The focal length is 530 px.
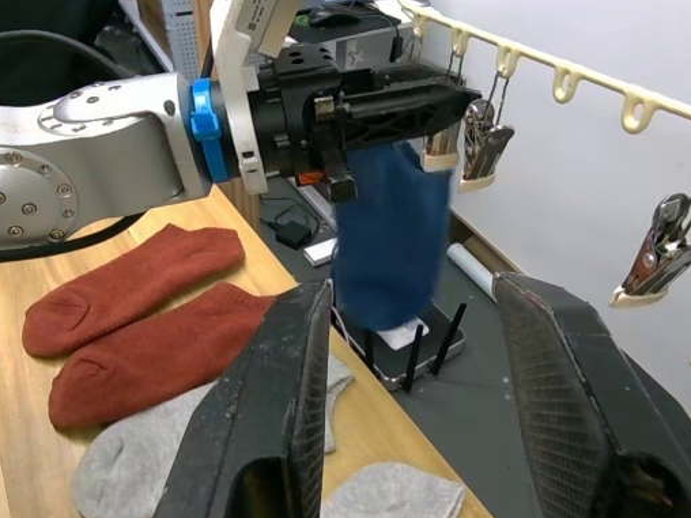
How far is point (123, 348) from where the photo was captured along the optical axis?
0.406m

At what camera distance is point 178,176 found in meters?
0.248

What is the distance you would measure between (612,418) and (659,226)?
0.610 feet

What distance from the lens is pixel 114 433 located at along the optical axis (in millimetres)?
349

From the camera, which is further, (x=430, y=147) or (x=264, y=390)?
(x=430, y=147)

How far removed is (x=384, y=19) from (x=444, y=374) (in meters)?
0.769

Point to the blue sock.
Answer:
(393,238)

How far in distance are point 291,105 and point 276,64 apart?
23 mm

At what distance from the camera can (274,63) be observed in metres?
0.244

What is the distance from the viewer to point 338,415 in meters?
0.380

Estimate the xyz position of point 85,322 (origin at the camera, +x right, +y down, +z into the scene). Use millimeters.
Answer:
(-199, 49, 417)

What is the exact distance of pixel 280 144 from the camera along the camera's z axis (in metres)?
0.242

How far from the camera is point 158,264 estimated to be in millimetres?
473

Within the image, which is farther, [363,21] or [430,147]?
[363,21]

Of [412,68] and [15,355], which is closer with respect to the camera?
[412,68]

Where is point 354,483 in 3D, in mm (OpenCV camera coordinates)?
(6, 140, 339)

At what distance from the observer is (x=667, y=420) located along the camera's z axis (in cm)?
6.1
